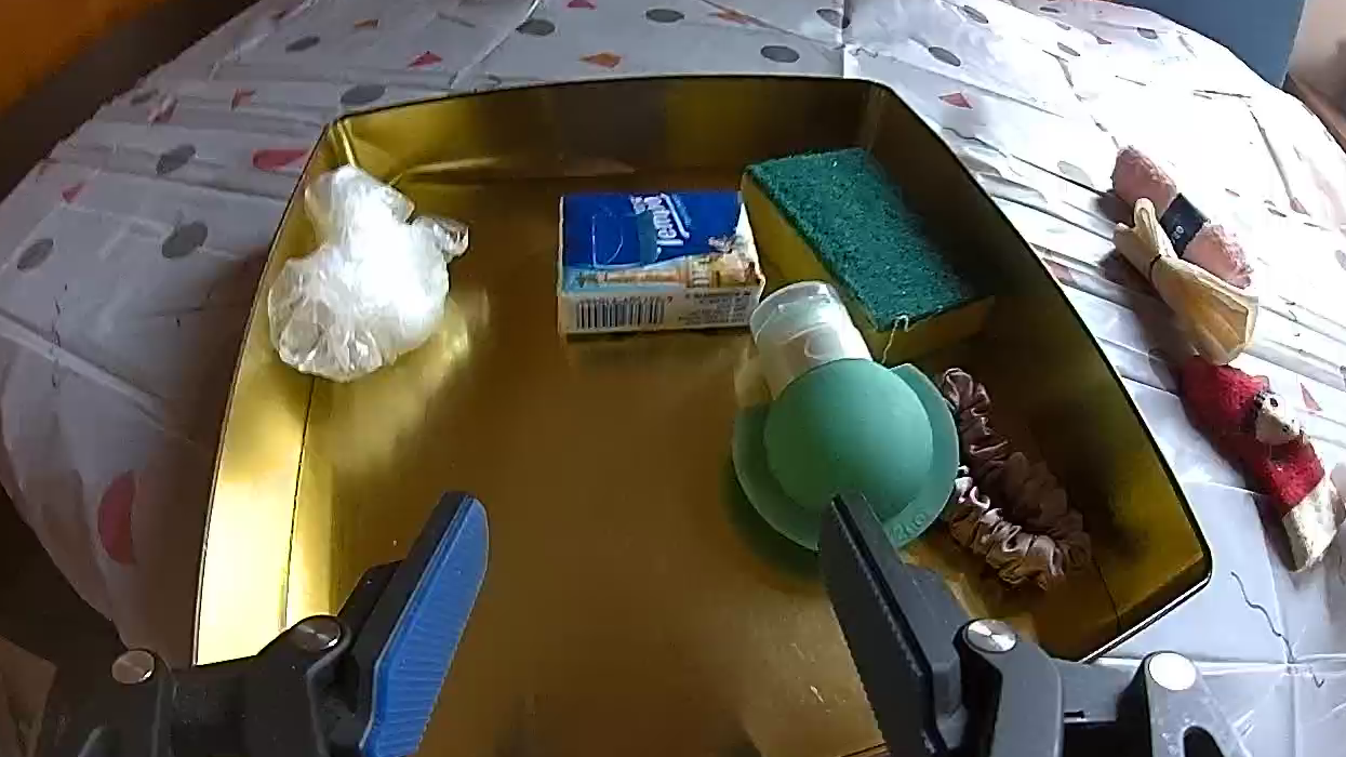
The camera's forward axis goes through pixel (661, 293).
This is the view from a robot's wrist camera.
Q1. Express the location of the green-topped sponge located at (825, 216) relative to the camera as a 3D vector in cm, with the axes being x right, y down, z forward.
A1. (7.0, -4.3, 25.6)

